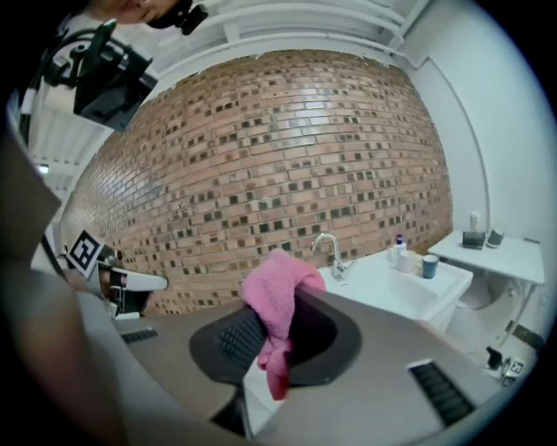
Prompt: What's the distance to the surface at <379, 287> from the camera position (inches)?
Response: It's roughly 19.9 inches from the lens.

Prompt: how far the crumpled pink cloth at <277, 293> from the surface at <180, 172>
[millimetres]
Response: Straight line: 919 millimetres.

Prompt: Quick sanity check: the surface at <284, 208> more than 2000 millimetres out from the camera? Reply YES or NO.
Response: NO.

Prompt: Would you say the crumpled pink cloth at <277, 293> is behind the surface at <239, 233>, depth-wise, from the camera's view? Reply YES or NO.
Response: NO.

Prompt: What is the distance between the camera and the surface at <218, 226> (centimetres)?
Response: Looks like 70.2 centimetres.

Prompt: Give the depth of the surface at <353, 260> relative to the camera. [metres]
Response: 0.709 metres from the camera.

